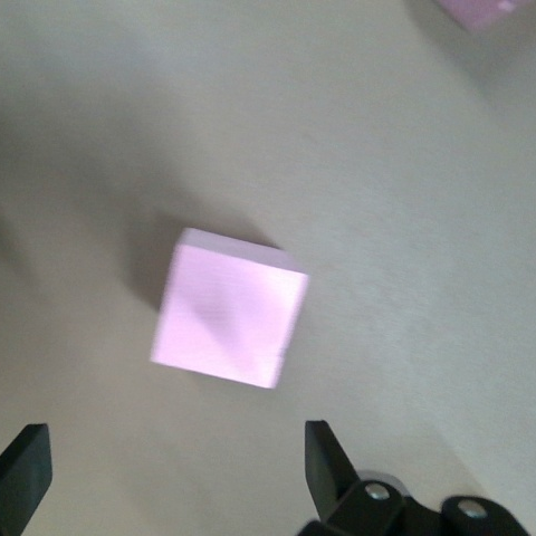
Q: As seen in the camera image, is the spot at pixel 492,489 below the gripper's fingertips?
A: Yes.
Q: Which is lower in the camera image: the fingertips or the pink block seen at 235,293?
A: In the camera image, the fingertips appear lower than the pink block seen at 235,293.
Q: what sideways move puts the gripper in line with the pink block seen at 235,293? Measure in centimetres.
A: Should be 2.4 cm to the right.
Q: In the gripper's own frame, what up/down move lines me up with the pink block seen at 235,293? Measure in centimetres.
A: Move the gripper 4.5 cm up.
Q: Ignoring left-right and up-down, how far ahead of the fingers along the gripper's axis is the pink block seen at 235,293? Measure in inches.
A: 1.5 in ahead.
